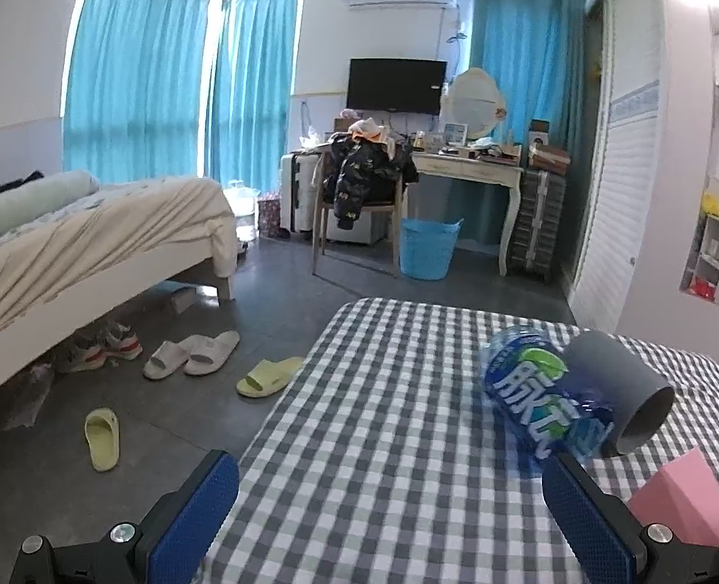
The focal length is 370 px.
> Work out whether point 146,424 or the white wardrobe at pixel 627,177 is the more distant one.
Looks like the white wardrobe at pixel 627,177.
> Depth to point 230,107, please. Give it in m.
The camera is 3.141 m from point 230,107.
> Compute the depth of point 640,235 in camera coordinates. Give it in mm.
978 mm from the camera.
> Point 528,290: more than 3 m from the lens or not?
no
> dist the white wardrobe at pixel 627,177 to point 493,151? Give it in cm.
About 104.5 cm apart.
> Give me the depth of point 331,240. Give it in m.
Depth: 2.699 m.
